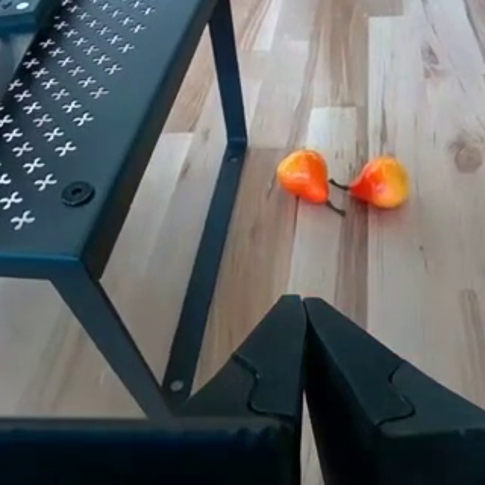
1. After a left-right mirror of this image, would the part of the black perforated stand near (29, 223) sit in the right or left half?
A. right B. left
A.
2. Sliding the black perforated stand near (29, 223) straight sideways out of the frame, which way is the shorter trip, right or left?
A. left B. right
A.
